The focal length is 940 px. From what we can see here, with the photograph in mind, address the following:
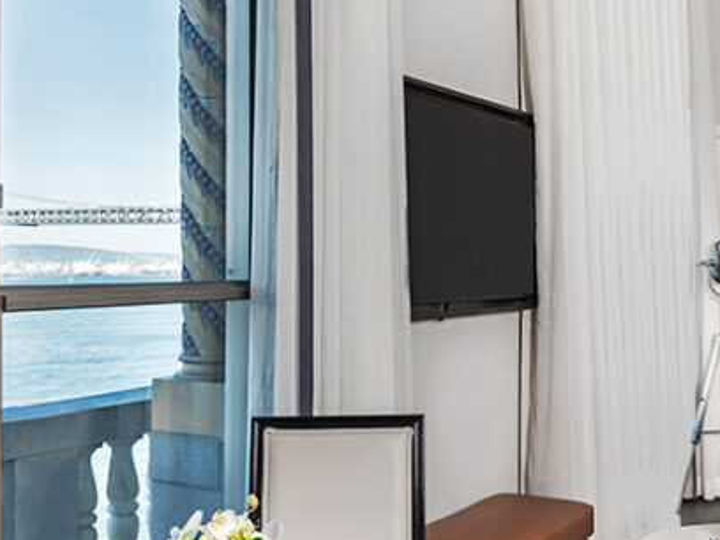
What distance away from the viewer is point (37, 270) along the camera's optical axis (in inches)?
88.4

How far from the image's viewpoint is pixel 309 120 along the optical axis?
263 cm

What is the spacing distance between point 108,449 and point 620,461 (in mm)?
2386

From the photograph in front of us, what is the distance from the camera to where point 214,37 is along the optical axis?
271 centimetres

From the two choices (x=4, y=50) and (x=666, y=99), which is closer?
(x=4, y=50)

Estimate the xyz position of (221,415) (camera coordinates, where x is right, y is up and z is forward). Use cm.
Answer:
(-38, -41, 265)

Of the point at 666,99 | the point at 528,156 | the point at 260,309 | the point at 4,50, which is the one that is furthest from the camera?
the point at 666,99

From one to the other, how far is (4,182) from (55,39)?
0.38m

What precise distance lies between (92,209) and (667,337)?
121 inches

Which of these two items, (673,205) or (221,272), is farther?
(673,205)

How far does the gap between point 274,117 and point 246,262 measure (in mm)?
421

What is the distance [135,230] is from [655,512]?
9.59 feet

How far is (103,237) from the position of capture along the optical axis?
2.40 metres

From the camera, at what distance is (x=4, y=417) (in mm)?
2162

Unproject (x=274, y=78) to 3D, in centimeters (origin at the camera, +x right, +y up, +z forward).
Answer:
(-23, 52, 260)

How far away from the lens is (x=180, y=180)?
8.55ft

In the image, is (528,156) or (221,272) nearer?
(221,272)

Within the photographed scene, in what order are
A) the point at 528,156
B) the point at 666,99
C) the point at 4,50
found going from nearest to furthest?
1. the point at 4,50
2. the point at 528,156
3. the point at 666,99

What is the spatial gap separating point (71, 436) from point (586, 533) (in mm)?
1817

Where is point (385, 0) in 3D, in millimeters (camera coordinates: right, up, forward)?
(82, 809, 2873)

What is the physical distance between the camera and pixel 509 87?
386cm

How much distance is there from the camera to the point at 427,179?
3.13 meters

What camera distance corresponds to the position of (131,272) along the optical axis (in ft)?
8.07
